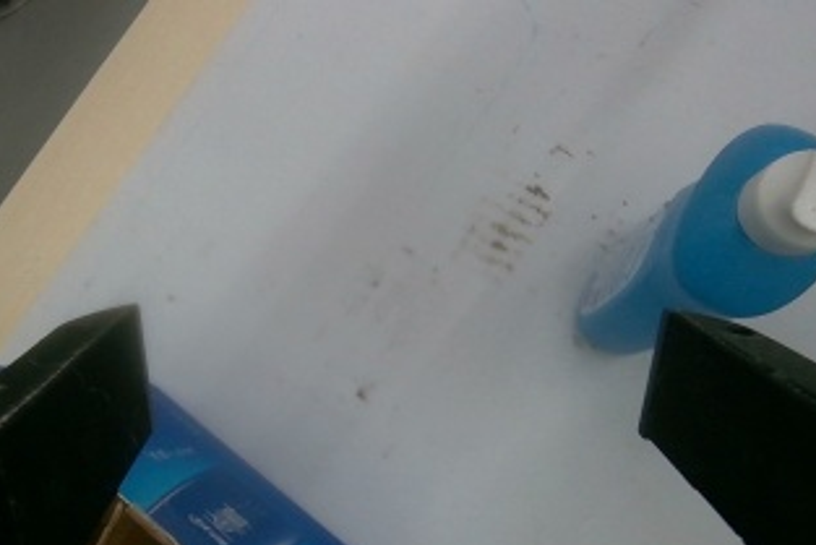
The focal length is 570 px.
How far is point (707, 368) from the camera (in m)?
0.081
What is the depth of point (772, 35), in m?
0.372
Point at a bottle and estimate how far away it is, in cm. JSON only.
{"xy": [731, 251], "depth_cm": 20.1}
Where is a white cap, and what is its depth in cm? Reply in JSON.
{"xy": [801, 202], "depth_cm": 17.3}
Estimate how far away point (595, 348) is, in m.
0.362
